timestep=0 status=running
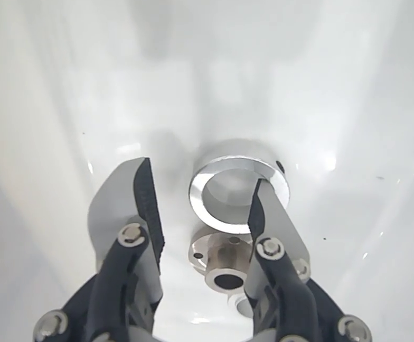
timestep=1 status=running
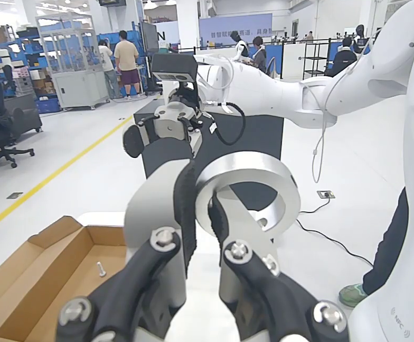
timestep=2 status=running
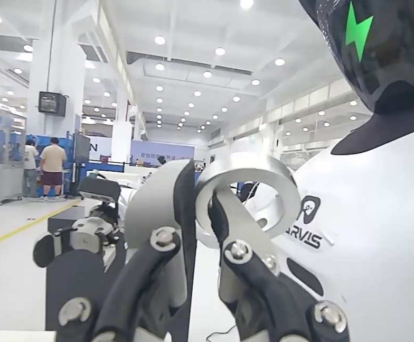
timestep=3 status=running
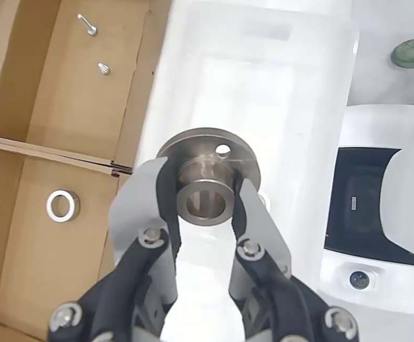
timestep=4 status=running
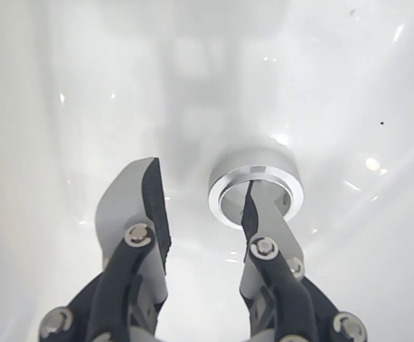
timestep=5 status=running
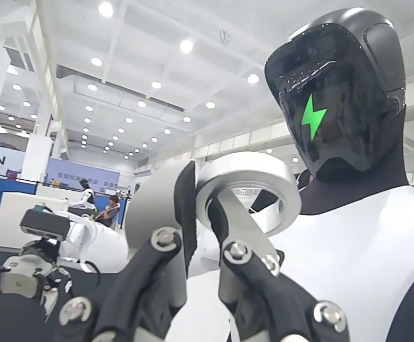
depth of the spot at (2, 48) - 5.10 m
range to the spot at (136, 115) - 8.43 m
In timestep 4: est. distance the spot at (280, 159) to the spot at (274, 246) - 0.05 m
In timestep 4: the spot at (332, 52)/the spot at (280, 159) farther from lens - the spot at (280, 159)
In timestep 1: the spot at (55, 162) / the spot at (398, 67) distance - 3.65 m
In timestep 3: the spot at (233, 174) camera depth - 0.12 m
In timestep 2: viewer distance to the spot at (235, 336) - 1.79 m
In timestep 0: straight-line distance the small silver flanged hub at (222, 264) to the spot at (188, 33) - 0.12 m
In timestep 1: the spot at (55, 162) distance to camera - 3.23 m
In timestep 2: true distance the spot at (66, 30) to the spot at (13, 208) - 3.95 m
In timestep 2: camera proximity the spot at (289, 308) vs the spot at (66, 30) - the spot at (289, 308)
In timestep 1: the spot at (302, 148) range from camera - 3.11 m
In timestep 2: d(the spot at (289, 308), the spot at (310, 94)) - 8.36 m
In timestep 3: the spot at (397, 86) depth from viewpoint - 1.04 m
